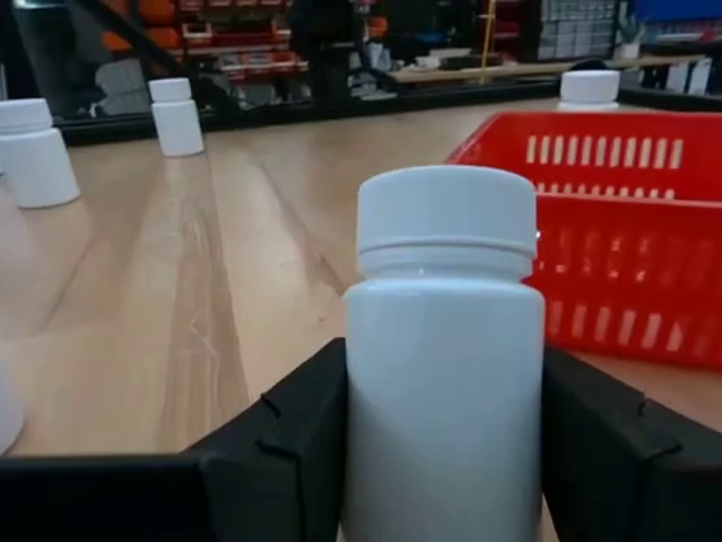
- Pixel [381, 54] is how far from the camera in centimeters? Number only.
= 226.0
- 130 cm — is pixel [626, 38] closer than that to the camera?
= no
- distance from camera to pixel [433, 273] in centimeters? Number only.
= 8.3
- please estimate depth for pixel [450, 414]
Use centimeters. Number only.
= 7.9
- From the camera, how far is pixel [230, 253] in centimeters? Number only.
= 26.0
